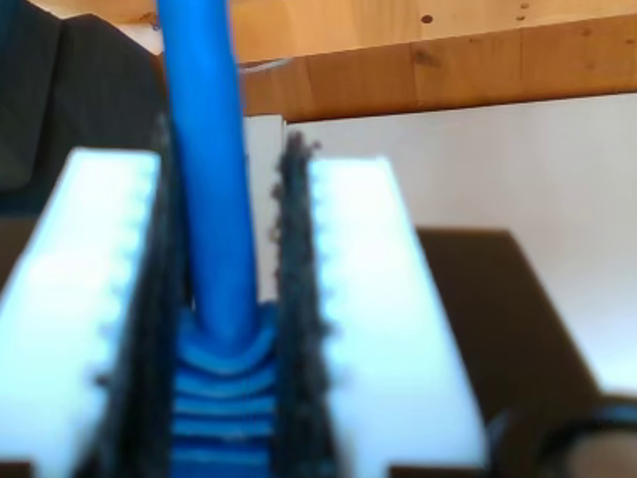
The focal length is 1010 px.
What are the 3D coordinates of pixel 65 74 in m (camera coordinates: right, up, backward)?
(-0.286, 0.187, -1.128)

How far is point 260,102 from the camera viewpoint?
2223 mm

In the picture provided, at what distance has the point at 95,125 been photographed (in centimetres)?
120.3

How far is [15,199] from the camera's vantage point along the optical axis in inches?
40.81

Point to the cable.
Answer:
(195, 39)

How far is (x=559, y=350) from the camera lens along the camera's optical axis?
3.23 inches

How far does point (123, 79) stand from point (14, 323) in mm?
1270

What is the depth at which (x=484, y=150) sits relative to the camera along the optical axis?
2.224m

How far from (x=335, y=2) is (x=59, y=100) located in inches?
21.74

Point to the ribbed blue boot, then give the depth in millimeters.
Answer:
(218, 372), 120 millimeters

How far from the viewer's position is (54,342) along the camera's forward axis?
0.077m

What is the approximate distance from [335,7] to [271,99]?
1.579 meters

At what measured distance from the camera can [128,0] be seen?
0.505m

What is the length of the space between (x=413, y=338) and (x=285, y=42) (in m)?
0.605

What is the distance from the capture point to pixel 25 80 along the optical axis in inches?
40.47

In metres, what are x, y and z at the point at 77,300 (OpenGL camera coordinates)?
(-0.019, -0.005, -0.081)
